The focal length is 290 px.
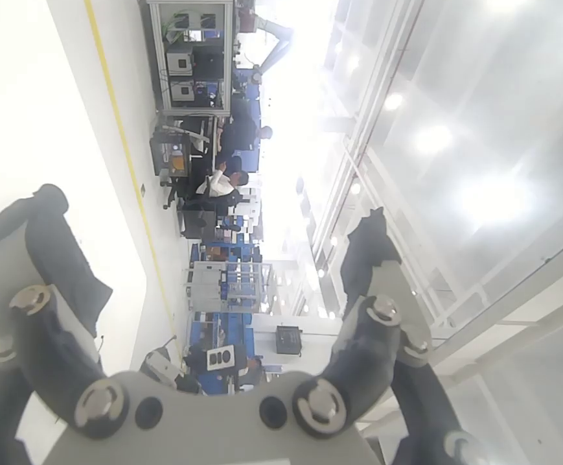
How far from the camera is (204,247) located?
650.3 centimetres

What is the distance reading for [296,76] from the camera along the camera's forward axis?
6.921 m

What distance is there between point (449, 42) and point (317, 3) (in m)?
3.002

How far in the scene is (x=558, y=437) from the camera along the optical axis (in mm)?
4667

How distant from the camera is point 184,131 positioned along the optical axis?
310.4cm

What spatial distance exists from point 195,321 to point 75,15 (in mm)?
6088

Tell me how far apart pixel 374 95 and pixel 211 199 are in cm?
474.8

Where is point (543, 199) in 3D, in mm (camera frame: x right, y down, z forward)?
(3161, -470, 4439)

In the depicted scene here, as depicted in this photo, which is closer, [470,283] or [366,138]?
[470,283]

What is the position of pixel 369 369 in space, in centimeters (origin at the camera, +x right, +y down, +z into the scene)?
(1.9, 3.2, 7.9)

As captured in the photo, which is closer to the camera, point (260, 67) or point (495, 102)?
point (260, 67)

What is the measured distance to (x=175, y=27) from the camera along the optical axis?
2625mm

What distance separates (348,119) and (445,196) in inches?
120.36

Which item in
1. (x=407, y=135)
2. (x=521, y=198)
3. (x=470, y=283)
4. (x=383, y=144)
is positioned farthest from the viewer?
(x=383, y=144)

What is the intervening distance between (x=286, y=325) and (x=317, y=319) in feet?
2.617

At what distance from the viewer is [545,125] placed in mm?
4307

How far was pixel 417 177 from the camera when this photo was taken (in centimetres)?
618.7

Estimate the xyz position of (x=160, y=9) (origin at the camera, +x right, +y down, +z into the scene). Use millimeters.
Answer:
(-1181, -2188, 2452)

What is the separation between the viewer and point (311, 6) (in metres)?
6.441

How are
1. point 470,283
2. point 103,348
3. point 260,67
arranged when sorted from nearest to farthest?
point 103,348, point 260,67, point 470,283

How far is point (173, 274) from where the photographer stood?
4491 mm

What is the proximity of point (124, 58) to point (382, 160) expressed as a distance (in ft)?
19.917

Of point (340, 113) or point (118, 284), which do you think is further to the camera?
point (340, 113)
